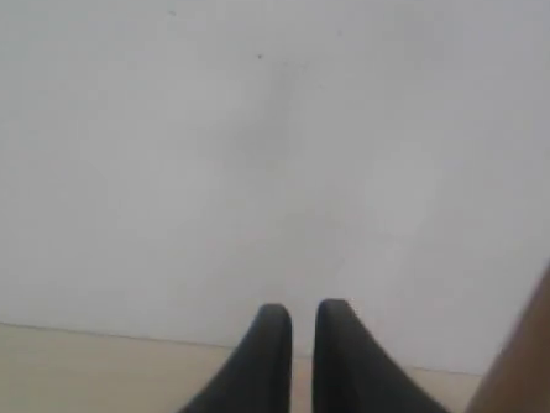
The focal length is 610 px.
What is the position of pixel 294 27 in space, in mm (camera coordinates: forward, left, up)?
(477, -16, 140)

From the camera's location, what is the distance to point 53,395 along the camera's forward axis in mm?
495

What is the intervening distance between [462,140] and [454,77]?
0.204 feet

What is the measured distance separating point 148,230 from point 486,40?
331 millimetres

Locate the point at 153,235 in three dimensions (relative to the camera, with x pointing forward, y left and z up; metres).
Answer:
(0.533, 0.105, -0.025)

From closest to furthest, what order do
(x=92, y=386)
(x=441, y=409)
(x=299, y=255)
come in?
1. (x=441, y=409)
2. (x=92, y=386)
3. (x=299, y=255)

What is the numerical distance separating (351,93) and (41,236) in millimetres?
283

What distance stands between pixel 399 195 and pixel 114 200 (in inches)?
10.11

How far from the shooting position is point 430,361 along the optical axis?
67.4cm

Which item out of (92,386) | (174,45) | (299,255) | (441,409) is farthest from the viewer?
(299,255)

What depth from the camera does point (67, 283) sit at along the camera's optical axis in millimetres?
537

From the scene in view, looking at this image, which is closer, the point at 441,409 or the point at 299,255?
the point at 441,409

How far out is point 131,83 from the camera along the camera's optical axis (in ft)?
1.55

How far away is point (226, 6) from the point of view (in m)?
0.46

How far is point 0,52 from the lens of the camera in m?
0.45

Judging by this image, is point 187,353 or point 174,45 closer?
point 174,45

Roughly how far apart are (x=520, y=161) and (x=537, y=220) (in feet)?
0.24

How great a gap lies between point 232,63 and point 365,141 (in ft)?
0.45

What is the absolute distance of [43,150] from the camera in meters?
0.48

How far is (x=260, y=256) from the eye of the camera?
1.855 feet

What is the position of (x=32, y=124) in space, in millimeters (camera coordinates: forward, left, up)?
(471, 182, 62)

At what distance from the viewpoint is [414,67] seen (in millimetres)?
513

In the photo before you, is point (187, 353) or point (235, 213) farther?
point (187, 353)
